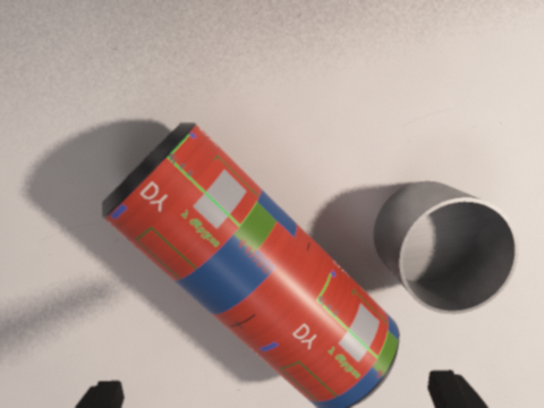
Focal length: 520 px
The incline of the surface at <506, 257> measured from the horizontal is 89°.
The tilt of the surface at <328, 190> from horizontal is 0°.
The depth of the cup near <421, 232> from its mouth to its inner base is 31 millimeters.
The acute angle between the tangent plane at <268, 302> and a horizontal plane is 1°.
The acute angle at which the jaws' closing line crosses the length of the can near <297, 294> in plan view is 48°.
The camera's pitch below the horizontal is 75°.
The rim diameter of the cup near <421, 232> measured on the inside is 48 millimeters.
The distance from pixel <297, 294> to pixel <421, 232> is 79 millimeters.
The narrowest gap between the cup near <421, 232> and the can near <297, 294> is 14 millimeters.
